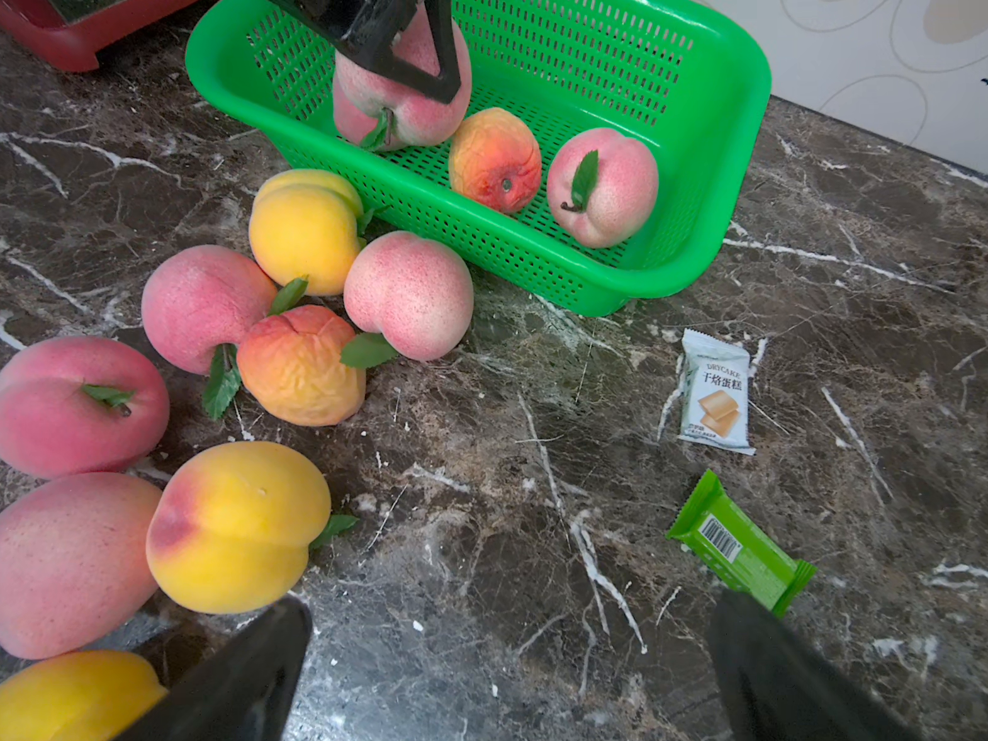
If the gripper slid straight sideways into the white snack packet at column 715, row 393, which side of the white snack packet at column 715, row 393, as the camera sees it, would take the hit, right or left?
left

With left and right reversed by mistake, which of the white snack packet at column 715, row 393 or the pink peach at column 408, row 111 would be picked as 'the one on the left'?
the white snack packet

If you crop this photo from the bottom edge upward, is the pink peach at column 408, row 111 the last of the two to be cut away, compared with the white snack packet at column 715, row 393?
yes

